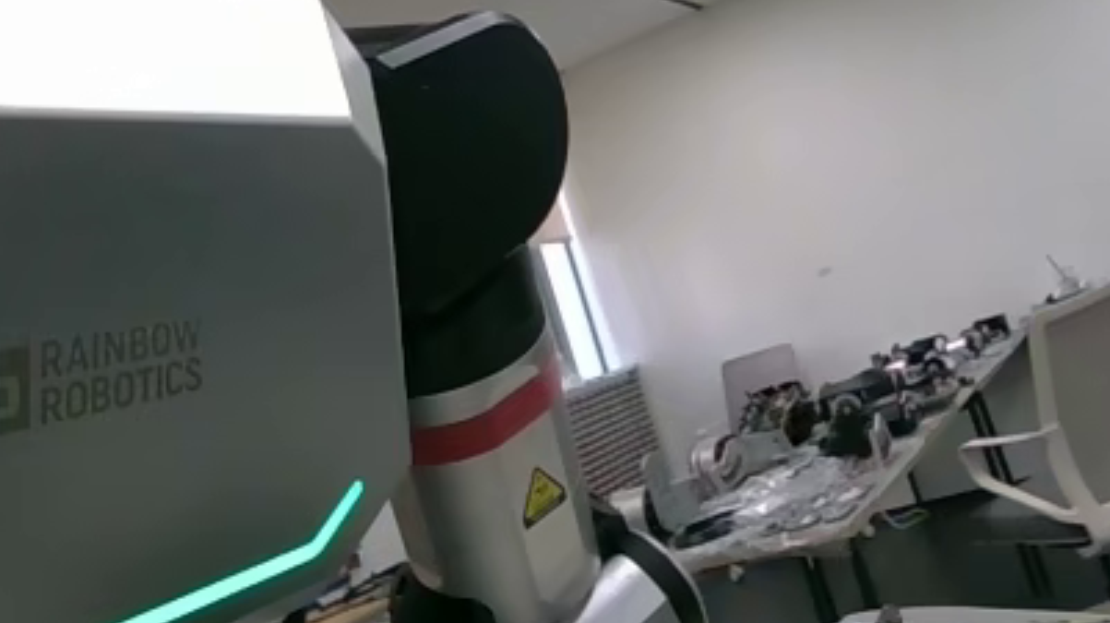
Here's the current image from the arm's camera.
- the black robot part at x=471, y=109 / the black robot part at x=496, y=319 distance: 4 in.
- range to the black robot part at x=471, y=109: 16 in.
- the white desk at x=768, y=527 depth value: 96 in.
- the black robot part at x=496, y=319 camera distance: 18 in.
